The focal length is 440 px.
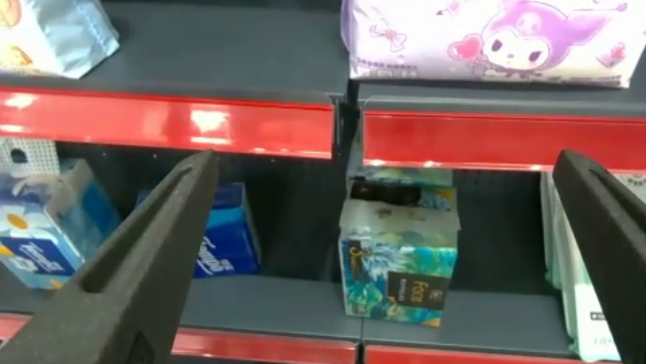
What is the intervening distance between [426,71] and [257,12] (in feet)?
0.614

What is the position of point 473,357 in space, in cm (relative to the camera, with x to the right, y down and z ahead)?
(20.8, 24.4, 59.4)

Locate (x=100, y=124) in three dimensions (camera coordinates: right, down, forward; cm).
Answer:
(-17.2, -4.4, 34.6)

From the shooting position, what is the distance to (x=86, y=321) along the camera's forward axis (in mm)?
74

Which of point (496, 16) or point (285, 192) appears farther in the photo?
point (285, 192)

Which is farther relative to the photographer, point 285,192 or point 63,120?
point 285,192

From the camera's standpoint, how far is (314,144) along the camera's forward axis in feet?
1.061

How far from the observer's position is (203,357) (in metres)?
0.728

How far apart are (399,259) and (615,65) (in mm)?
301

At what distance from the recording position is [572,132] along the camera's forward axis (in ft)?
0.959

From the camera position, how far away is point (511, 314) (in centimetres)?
62.0

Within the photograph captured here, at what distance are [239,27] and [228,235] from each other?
0.331 m

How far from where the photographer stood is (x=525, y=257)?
2.221 ft

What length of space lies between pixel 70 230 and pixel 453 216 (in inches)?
19.69

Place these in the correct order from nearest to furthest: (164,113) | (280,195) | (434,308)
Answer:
(164,113)
(434,308)
(280,195)

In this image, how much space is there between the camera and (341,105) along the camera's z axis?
1.052 feet

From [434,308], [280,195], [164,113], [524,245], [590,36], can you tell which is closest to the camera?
[590,36]

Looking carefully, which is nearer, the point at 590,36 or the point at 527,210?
the point at 590,36

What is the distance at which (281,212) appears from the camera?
0.778 meters

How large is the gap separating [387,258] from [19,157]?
0.491 metres

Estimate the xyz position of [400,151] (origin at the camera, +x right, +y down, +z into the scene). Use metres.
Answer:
(0.056, -0.022, 0.315)

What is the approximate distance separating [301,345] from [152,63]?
0.440 metres

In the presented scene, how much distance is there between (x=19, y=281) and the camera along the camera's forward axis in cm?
72.8
